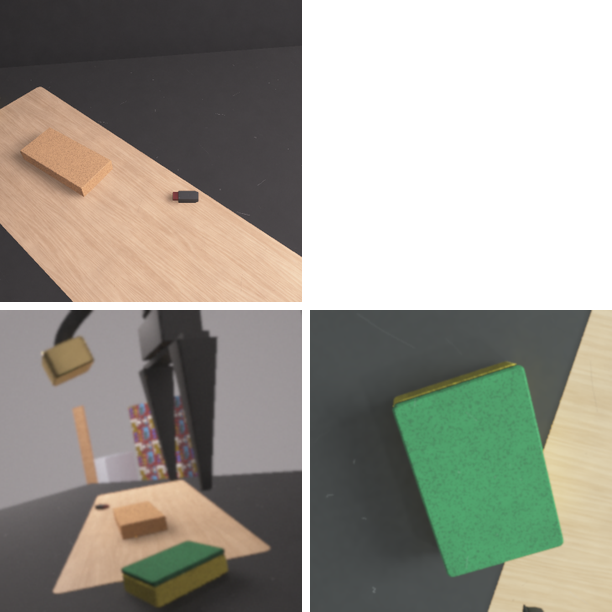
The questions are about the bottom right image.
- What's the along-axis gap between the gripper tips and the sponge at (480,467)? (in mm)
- 82 mm in the pointing direction.
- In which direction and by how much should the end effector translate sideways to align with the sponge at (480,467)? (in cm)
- Something like 4 cm to the right.
